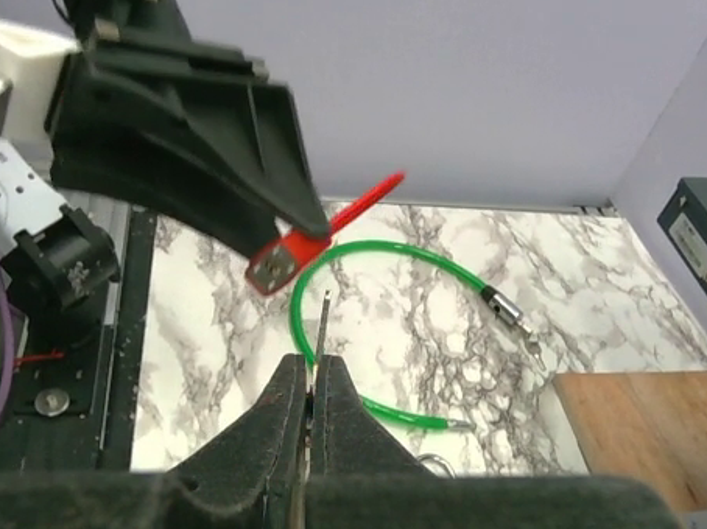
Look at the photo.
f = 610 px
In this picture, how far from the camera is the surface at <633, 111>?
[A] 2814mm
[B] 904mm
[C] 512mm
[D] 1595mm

B

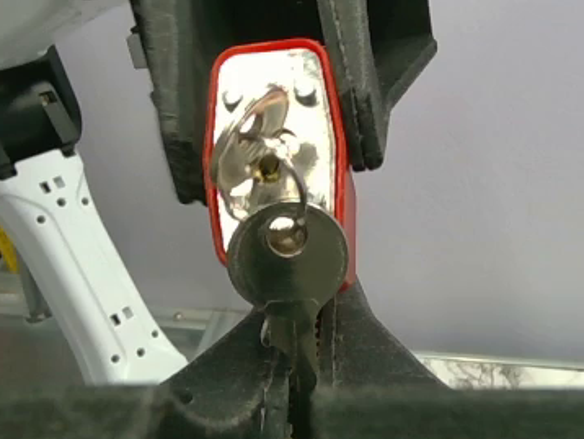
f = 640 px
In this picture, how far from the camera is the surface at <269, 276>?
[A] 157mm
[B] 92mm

B

